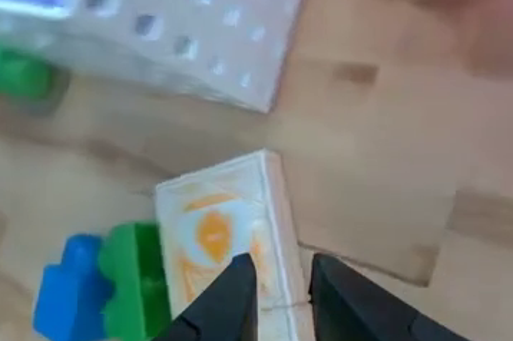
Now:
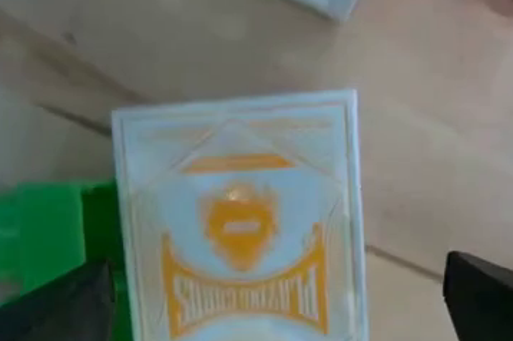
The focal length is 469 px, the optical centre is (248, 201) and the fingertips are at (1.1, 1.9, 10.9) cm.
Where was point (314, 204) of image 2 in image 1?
[250, 218]
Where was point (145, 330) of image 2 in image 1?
[175, 303]
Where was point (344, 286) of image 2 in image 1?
[271, 265]
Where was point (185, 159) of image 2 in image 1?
[185, 204]
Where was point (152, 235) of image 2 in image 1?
[174, 249]
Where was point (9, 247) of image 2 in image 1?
[110, 261]
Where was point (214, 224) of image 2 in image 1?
[202, 237]
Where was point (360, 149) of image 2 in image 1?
[269, 183]
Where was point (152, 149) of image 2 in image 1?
[171, 201]
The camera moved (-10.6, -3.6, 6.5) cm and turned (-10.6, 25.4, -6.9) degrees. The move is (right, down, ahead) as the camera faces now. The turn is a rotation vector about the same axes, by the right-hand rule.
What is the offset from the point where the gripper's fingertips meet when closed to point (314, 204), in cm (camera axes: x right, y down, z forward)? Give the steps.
Same point in image 1: (250, 218)
Lens distortion: small
Without the rotation = (250, 218) rotated by (10.6, -25.4, 6.9) degrees = (30, 113)
Disparity in x = 30 - 314 = -284 px
Pixels from centre = 30 - 248 = -218 px
Depth = (focal length * move right - pixels from centre * move ahead) / disparity = (469 * (-10.6) - (-218) * 6.5) / (-284) = (-4971.4 - (-1417)) / (-284) = -3554.4 / (-284) = 12.5 cm
Right of the camera = (x - centre x) * depth / focal length = (314 - 248) * 12.5 / 469 = 1.8 cm
Down from the camera = (y - centre y) * depth / focal length = (204 - 201) * 12.5 / 469 = 0.1 cm
From the fingertips = (right, down, depth) - fingertips = (1.8, 0.1, 12.5) - (1.1, 1.9, 10.9) = (0.7, -1.8, 1.6) cm
Between the fingers? no
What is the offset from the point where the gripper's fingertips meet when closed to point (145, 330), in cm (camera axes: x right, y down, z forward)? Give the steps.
Same point in image 1: (175, 303)
Lens distortion: small
Without the rotation = (175, 303) rotated by (10.6, -25.4, 6.9) degrees = (-76, 199)
Disparity in x = -76 - 145 = -221 px
Pixels from centre = -76 - 248 = -324 px
Depth = (focal length * move right - pixels from centre * move ahead) / disparity = (469 * (-10.6) - (-324) * 6.5) / (-221) = (-4971.4 - (-2106)) / (-221) = -2865.4 / (-221) = 13.0 cm
Right of the camera = (x - centre x) * depth / focal length = (145 - 248) * 13.0 / 469 = -2.9 cm
Down from the camera = (y - centre y) * depth / focal length = (330 - 201) * 13.0 / 469 = 3.6 cm
From the fingertips = (right, down, depth) - fingertips = (-2.9, 3.6, 13.0) - (1.1, 1.9, 10.9) = (-4.0, 1.7, 2.1) cm
Between the fingers? no
